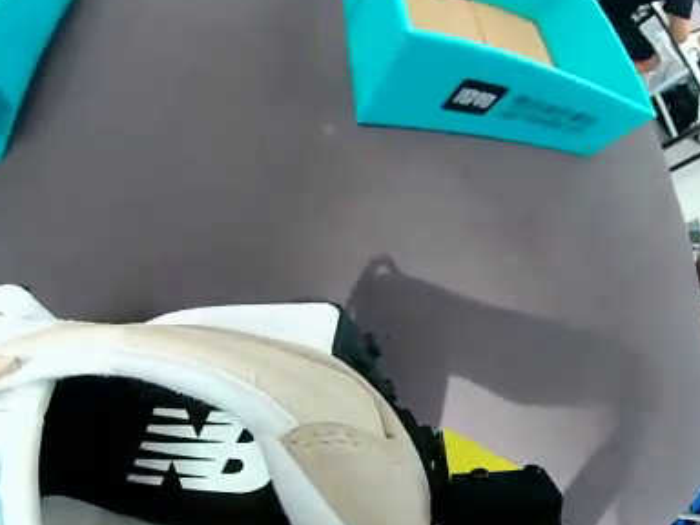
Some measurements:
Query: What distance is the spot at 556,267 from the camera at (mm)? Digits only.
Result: 413
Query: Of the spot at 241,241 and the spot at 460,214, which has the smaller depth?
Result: spot at 241,241
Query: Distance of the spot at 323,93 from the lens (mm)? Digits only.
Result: 390
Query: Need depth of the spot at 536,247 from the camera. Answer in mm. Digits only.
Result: 412
